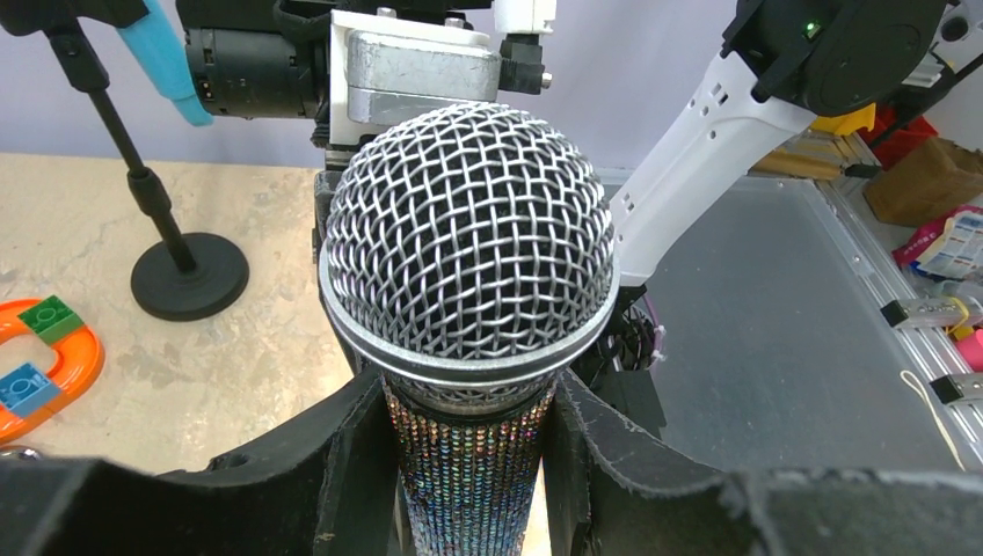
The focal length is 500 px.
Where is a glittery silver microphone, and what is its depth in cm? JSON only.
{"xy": [468, 271], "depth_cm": 7.1}
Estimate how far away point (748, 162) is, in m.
0.348
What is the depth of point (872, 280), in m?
0.732
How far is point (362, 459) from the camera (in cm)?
9.8
